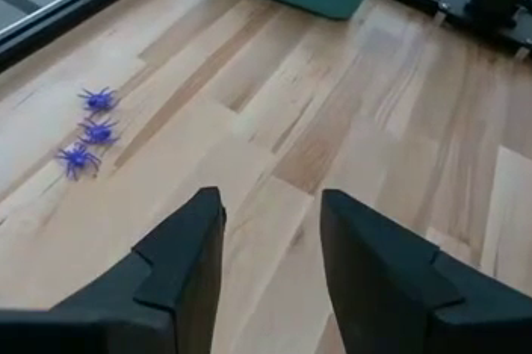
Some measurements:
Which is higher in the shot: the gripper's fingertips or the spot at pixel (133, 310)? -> The gripper's fingertips are higher in the shot.
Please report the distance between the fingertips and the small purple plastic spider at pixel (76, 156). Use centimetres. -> Estimated at 28.3 centimetres.
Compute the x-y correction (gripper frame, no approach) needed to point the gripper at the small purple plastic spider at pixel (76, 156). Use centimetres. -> It's 12.7 centimetres left and 8.7 centimetres down in the gripper's frame.
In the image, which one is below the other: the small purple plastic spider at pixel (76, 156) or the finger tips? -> The finger tips appear below the small purple plastic spider at pixel (76, 156) in the image.
